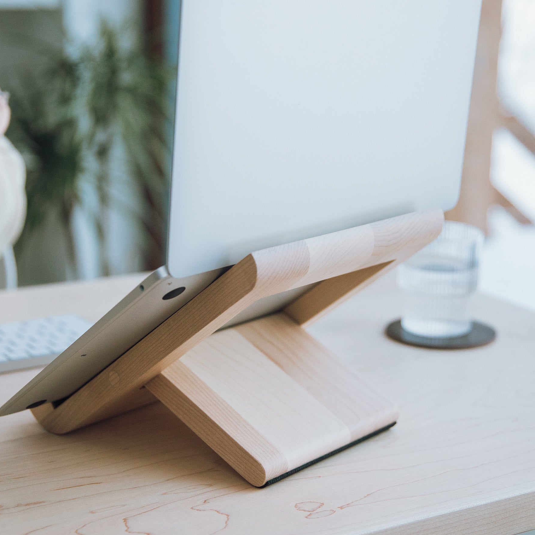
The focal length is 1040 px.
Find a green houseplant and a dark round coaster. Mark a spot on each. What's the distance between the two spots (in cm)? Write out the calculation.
Green houseplant: pixel (96, 142), depth ≈ 237.1 cm
Dark round coaster: pixel (443, 342), depth ≈ 94.4 cm
Difference in the image plane ≈ 63.7 cm
Depth difference = 237.1 - 94.4 = 142.7 cm
Total distance = sqrt(difference in the image plane^2 + depth difference^2) = sqrt(63.7^2 + 142.7^2) = 156.3 cm
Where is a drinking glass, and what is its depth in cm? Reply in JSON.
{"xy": [441, 283], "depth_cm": 95.9}
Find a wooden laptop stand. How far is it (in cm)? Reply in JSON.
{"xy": [260, 358], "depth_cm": 77.8}
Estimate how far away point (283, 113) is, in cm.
67.1
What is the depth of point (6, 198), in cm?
134.3
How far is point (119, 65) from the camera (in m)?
2.235
